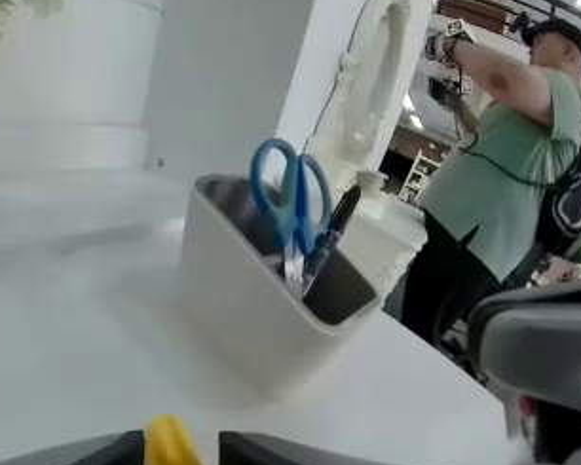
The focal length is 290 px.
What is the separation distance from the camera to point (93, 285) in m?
0.17

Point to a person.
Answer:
[507, 167]

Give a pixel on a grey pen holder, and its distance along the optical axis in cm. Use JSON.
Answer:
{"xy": [272, 306], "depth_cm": 14.0}

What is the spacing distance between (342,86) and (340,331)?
1029 mm

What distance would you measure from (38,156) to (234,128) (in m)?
0.27

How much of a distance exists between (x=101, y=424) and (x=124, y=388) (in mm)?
24

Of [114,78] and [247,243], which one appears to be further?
[114,78]

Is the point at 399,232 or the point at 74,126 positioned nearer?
the point at 74,126

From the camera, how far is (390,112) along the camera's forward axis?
1.56 metres

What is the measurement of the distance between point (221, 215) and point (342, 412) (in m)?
0.14

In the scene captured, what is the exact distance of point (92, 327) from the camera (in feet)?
0.45

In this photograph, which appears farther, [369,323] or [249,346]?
[369,323]

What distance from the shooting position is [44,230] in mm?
184

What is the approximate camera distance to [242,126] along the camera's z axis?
361 mm

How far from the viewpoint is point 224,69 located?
0.36 meters

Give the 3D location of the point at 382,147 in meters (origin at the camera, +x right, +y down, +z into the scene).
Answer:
(0.542, -0.495, 1.770)

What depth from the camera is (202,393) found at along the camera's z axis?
0.13m

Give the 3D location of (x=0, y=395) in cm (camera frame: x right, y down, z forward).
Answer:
(-12.8, 7.3, 7.1)

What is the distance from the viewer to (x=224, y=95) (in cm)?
36.6
